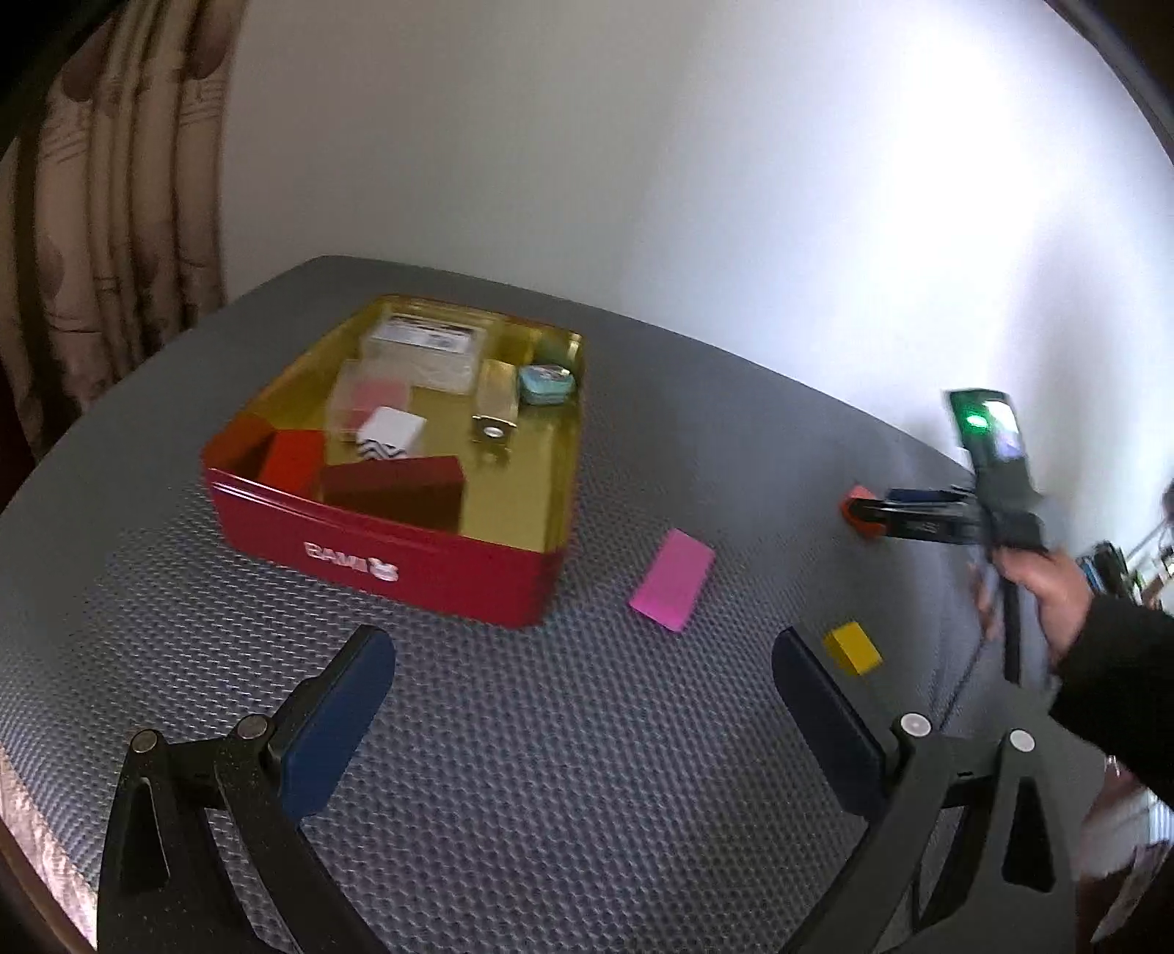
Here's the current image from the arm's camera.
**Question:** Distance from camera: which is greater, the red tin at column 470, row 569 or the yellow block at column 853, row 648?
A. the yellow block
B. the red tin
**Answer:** A.

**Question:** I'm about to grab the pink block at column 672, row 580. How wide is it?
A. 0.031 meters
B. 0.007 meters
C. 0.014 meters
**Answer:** A.

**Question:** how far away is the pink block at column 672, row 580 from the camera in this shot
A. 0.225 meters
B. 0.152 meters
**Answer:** A.

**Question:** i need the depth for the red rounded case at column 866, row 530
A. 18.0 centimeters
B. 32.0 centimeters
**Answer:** B.

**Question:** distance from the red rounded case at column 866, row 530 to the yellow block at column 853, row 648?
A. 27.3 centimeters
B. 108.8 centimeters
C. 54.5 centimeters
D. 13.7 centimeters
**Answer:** D.

